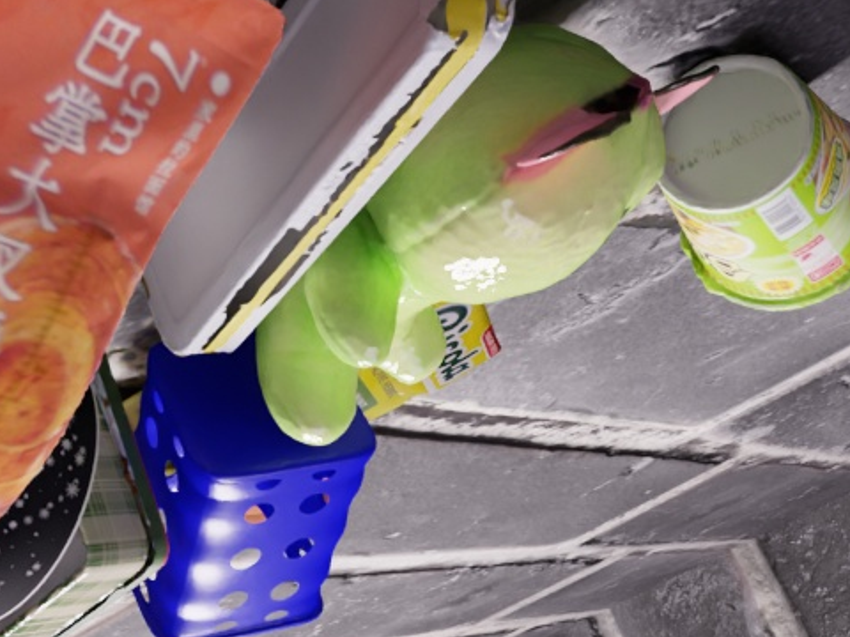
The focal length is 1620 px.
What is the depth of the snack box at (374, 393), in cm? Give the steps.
Edges: (131, 424), (493, 327)
Actual span ≈ 18.3 cm
Span in pixels = √((493 - 131)² + (424 - 327)²) = 375 px
Depth = focal length × actual span / span in pixels = 1620 × 18.3 / 375 = 79.1 cm
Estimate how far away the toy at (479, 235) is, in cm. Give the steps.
Edges: (622, 63), (298, 442)
Actual span ≈ 18.5 cm
Span in pixels = √((622 - 298)² + (442 - 63)²) = 499 px
Depth = focal length × actual span / span in pixels = 1620 × 18.5 / 499 = 60.1 cm
